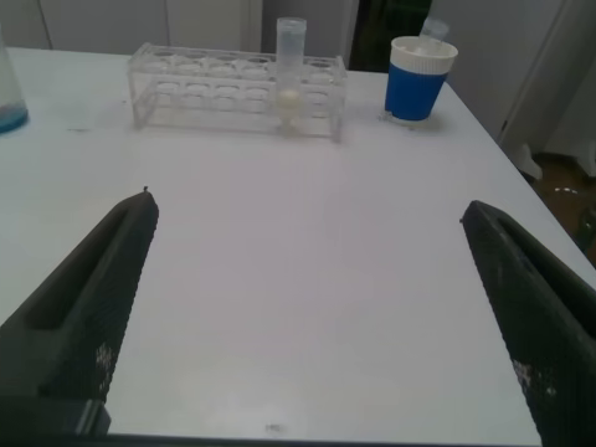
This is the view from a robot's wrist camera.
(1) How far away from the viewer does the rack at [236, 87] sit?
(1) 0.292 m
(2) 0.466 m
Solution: (2)
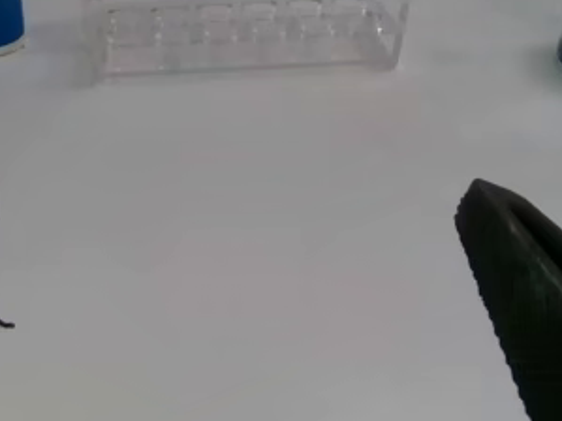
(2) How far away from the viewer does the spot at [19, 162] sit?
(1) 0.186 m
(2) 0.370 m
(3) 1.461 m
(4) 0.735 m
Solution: (2)
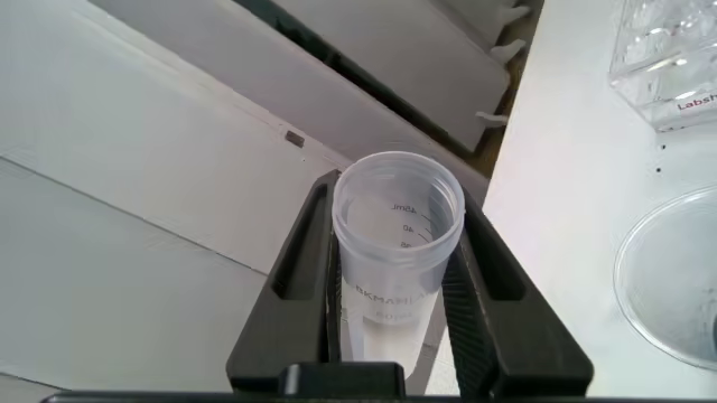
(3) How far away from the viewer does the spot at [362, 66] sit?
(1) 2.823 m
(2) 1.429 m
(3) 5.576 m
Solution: (2)
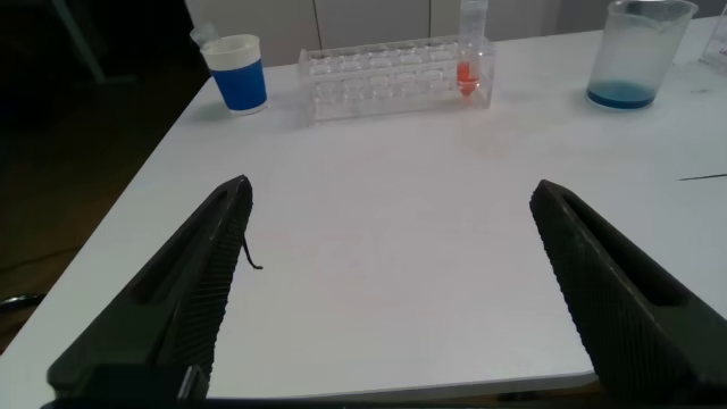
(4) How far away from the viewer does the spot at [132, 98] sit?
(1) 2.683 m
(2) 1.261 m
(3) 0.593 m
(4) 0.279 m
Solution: (1)
